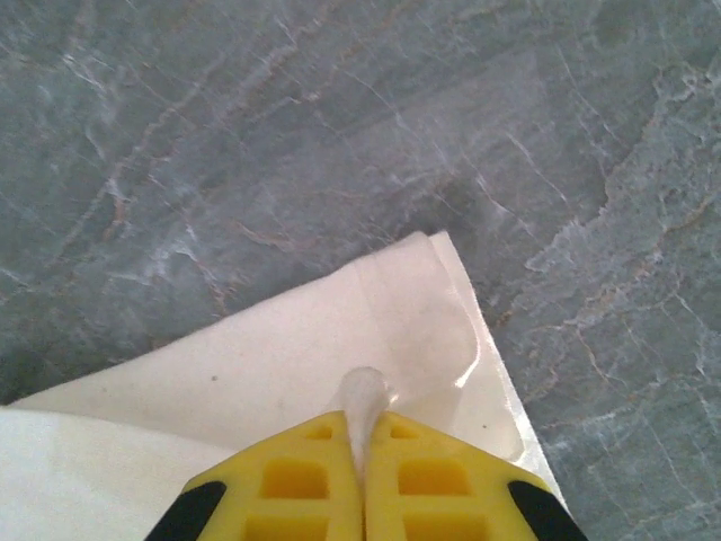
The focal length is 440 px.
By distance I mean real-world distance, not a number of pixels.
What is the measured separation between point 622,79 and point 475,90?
0.041 m

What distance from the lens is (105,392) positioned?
154mm

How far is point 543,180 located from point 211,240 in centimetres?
10.7

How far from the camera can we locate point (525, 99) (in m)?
0.128

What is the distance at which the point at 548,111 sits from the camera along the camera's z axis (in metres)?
0.128

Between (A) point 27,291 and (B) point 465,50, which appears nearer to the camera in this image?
(B) point 465,50

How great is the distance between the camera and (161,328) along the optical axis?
0.502 ft

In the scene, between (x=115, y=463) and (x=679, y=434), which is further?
(x=115, y=463)

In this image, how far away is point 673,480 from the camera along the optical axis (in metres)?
0.133

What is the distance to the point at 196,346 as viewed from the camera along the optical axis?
0.149m

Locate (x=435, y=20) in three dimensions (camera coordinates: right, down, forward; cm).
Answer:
(2.1, -7.3, 12.9)

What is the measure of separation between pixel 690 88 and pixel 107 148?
18.1cm

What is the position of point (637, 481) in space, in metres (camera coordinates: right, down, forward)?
(0.084, 0.067, 0.135)

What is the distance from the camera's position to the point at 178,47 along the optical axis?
142mm

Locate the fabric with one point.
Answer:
[366,393]

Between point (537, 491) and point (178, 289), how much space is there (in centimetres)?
12.8

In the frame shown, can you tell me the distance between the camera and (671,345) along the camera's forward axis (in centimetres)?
12.9
